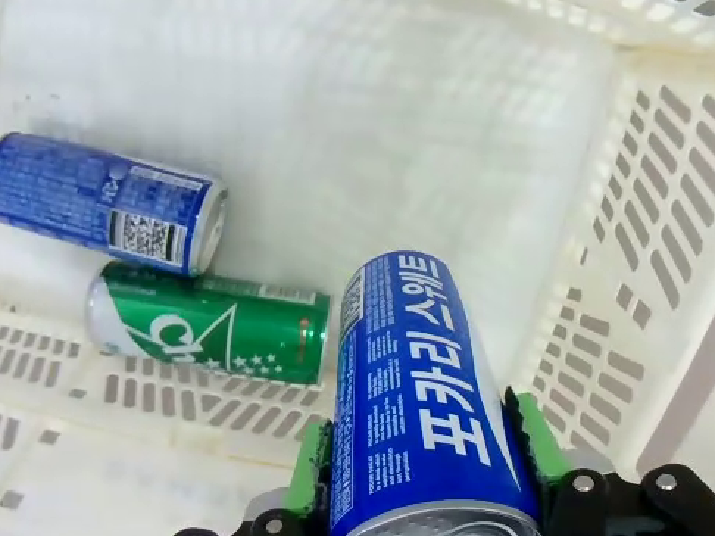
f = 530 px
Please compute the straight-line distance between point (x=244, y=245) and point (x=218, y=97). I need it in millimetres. Around 84 millimetres
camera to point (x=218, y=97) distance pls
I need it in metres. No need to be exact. Around 0.27 metres
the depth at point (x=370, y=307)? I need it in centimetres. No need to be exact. Around 16 centimetres
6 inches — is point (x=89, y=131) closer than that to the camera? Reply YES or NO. NO
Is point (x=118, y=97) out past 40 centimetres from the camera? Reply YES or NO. NO
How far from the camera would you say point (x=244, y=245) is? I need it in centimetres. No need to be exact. Around 30 centimetres
